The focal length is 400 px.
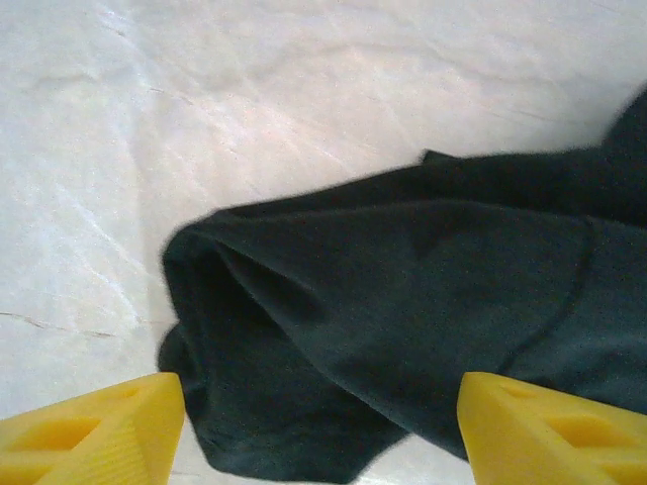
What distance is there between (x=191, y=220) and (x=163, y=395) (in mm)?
71

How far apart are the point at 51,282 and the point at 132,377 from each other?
0.144 ft

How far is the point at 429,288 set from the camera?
0.104 m

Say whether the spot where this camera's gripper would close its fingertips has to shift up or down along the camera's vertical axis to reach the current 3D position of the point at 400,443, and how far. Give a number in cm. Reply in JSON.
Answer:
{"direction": "down", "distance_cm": 3.9}

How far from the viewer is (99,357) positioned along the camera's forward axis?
5.47 inches

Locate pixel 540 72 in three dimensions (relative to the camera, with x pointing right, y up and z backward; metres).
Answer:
(0.084, 0.065, -0.149)

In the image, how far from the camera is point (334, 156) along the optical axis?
0.472ft

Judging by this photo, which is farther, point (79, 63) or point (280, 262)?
point (79, 63)

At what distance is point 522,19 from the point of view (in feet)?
0.486

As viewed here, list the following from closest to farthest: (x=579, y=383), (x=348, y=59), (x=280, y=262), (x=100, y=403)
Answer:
(x=100, y=403) → (x=280, y=262) → (x=579, y=383) → (x=348, y=59)

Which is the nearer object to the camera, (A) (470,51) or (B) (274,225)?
(B) (274,225)

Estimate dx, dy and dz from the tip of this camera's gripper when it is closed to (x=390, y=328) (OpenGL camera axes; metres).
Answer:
(0.019, 0.013, -0.013)

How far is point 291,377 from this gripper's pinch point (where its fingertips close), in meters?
0.035

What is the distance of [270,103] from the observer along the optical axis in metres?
0.142

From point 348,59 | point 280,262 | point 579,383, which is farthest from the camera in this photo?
point 348,59

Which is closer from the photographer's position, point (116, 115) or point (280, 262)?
point (280, 262)

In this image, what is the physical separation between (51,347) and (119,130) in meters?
0.080

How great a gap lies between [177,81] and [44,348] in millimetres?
105

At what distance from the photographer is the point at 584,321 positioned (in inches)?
4.11

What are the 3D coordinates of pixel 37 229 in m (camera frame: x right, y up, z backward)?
(-0.097, 0.005, -0.137)

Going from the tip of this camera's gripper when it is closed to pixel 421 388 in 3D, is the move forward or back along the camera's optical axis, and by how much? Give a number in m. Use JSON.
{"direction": "forward", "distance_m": 0.021}

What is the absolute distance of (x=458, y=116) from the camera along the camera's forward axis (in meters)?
0.147

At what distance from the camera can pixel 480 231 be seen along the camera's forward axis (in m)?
0.103

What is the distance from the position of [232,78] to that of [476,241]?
100mm

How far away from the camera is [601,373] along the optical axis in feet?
0.392

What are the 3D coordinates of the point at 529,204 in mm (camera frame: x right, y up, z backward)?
(69, 13, -129)
